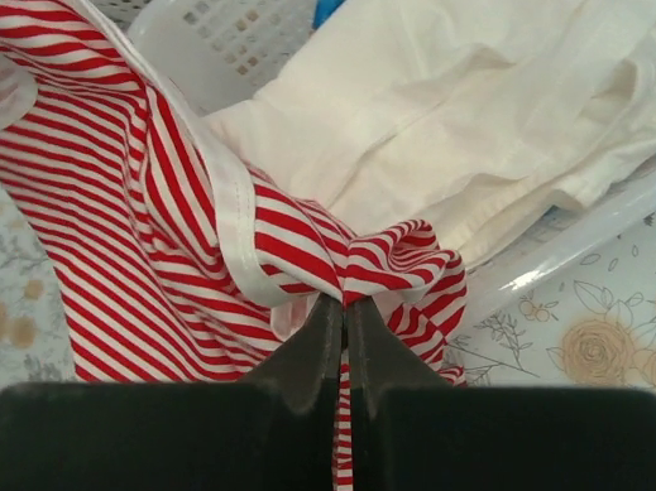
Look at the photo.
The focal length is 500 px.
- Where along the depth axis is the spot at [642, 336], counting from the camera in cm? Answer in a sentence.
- I'd estimate 29.0 centimeters.
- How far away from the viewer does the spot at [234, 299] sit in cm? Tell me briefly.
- Around 17.7 centimeters.
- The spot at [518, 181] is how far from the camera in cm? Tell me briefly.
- About 26.1 centimeters from the camera.
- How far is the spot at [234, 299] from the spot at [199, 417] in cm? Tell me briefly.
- Around 14.6 centimeters.
